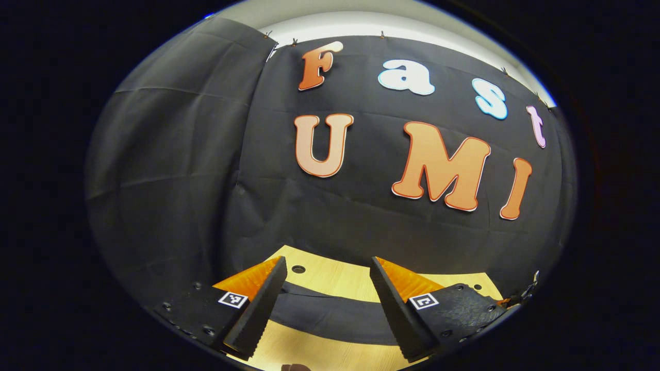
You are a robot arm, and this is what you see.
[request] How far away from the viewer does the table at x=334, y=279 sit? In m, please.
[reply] 0.623
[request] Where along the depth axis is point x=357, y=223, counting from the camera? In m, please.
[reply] 0.726
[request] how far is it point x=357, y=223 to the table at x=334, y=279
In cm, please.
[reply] 30.7
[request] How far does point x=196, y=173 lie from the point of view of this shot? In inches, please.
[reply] 23.2
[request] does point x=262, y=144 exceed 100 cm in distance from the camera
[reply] No.
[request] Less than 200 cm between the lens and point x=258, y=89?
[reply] Yes.
